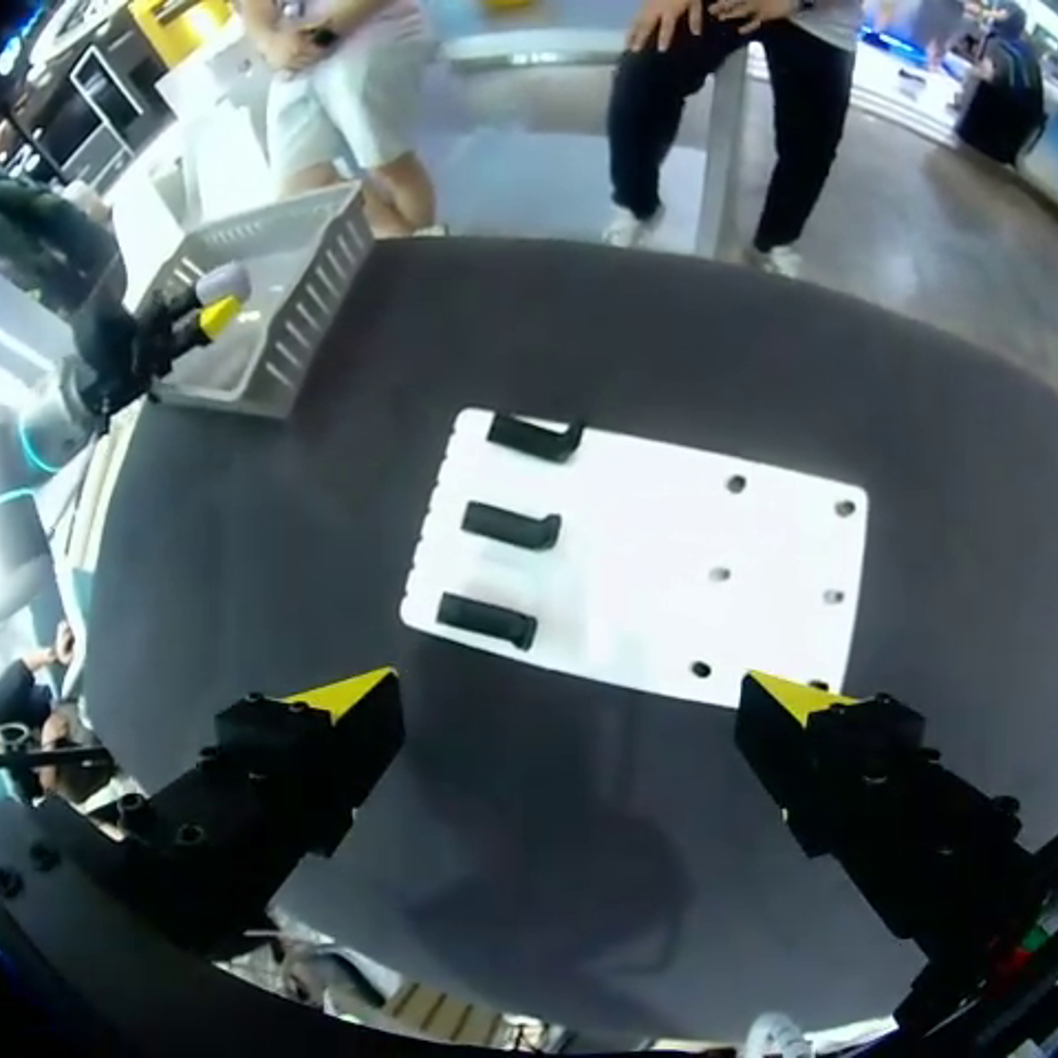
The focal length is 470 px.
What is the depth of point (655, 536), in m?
0.29
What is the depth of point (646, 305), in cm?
33.8
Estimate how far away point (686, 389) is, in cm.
31.9
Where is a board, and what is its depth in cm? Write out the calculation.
Location: (664, 563)
Edges: (613, 683), (665, 444)
Apparent span = sqrt((665 - 613)^2 + (683 - 444)^2) = 245 px
Real span ≈ 15.8 cm
Distance = focal length * real span / apparent span = 470 * 15.8 / 245 = 30.3 cm
